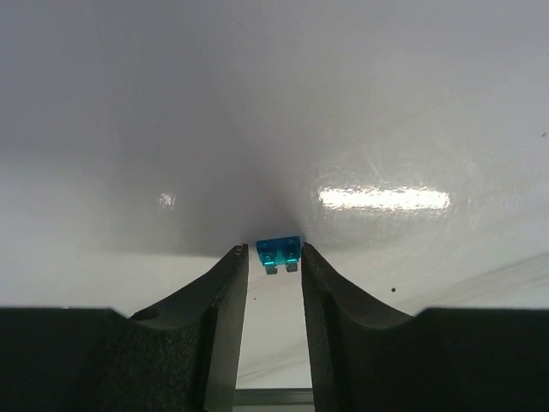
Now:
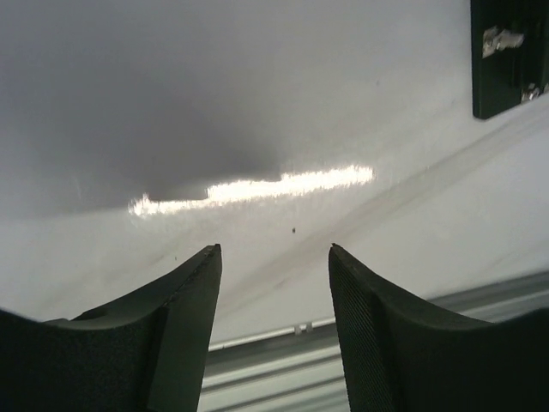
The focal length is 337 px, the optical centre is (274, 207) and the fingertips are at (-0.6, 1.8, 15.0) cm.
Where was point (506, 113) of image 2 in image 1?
out of view
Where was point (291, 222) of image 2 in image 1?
[392, 280]
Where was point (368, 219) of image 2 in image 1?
[484, 290]
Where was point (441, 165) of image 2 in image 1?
out of view
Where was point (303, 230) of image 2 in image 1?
[404, 291]
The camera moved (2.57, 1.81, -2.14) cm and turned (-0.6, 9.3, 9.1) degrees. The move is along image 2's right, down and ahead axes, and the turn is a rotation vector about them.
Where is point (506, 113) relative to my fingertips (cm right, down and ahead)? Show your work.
Match in image 1: out of view, so can't triangulate
Depth by eye ~ 20.0 cm
Right of the camera ~ 14.0 cm
Down from the camera ~ -5.6 cm
Offset = (right, down, depth) - fingertips = (14.0, -5.6, 20.0) - (-0.6, 1.8, 15.0) = (14.6, -7.4, 5.0) cm
Between the fingers? no
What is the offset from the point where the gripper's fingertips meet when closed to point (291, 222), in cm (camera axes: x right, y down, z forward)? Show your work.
Match in image 1: (392, 280)
Lens distortion: small
With the camera's turn undone = (392, 280) rotated by (0.6, -9.3, -9.1) degrees = (343, 259)
Shift in x = 343 - 291 = 52 px
Pixels from centre = 343 - 274 = 69 px
Depth = (focal length * move right - pixels from centre * move ahead) / shift = (337 * 2.57 - 69 * (-2.14)) / 52 = (866.09 - (-147.66)) / 52 = 1013.75 / 52 = 19.5 cm
Right of the camera = (x - centre x) * depth / focal length = (291 - 274) * 19.5 / 337 = 1.0 cm
Down from the camera = (y - centre y) * depth / focal length = (222 - 207) * 19.5 / 337 = 0.9 cm
Offset = (right, down, depth) - fingertips = (1.0, 0.9, 19.5) - (-0.6, 1.8, 15.0) = (1.6, -0.9, 4.5) cm
Between the fingers? no
